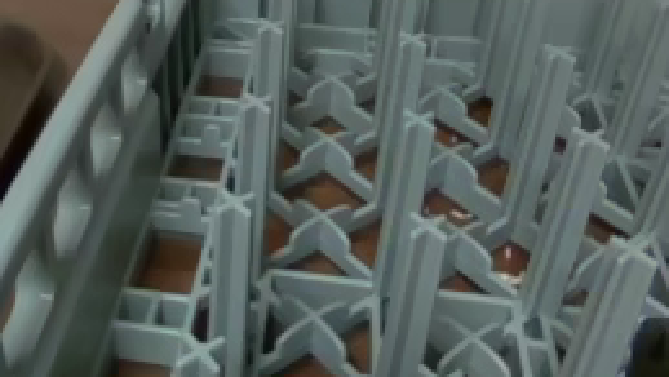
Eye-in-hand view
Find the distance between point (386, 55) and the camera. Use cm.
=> 43.3
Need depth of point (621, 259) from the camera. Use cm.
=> 23.5
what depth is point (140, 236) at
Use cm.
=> 32.7
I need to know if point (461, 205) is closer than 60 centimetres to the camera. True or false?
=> True.
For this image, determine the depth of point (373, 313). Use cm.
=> 31.1
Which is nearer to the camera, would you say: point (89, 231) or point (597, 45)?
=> point (89, 231)
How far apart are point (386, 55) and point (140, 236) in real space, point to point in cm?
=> 17.1
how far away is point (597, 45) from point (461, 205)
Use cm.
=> 12.9
